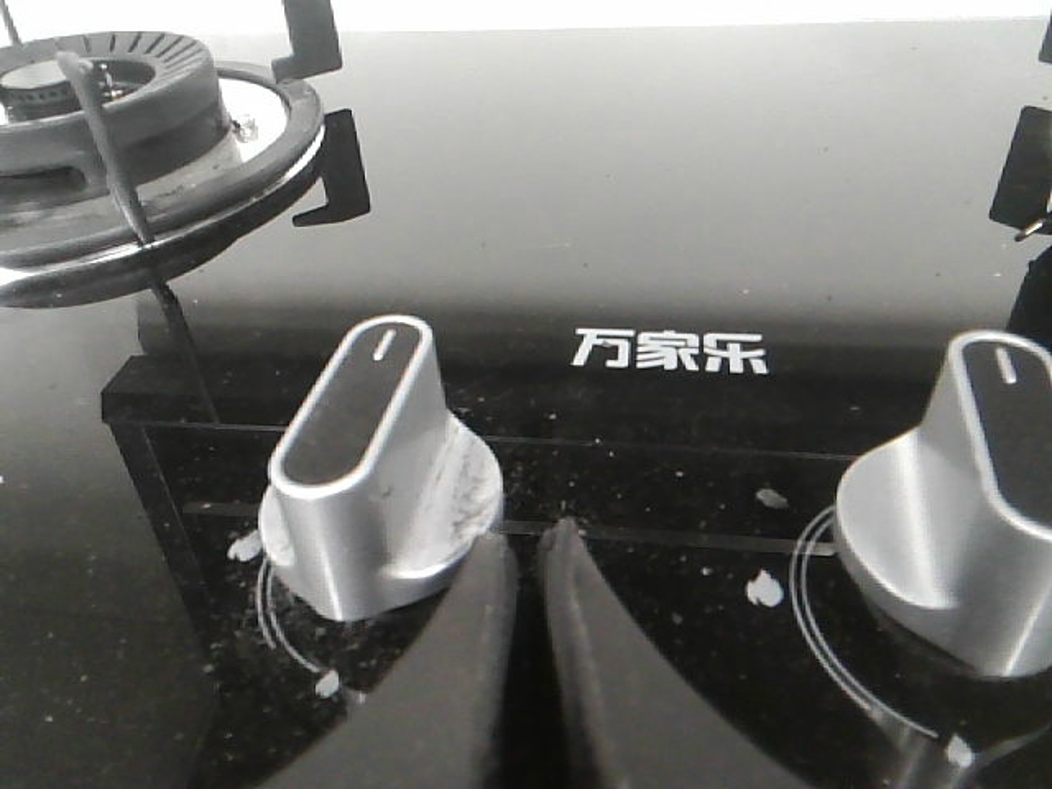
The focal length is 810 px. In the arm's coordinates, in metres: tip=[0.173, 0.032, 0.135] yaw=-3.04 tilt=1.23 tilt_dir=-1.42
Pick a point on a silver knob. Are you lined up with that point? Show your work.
Silver knob: at (370, 469)
Where the gripper would land if lowered vertically: (542, 698)
Offset right in the image ~ -0.023 m
Offset up in the image ~ 0.015 m
Image right, in the arm's axes = (cos(yaw), sin(yaw)) = (cos(-3.04), sin(-3.04)) = (-0.995, -0.101)
Image up, in the arm's axes = (-sin(yaw), cos(yaw)) = (0.101, -0.995)
Move = offset right * image right + offset up * image up = -0.023 * (-0.995, -0.101) + 0.015 * (0.101, -0.995) = (0.024, -0.013) m
New position = tip + move = (0.173, 0.032) + (0.024, -0.013) = (0.197, 0.019) m
Length of the move = sqrt(0.024**2 + (-0.013)**2) = 0.027 m
Lined up (within 0.02 m)? 0.027 >= 0.02, so no
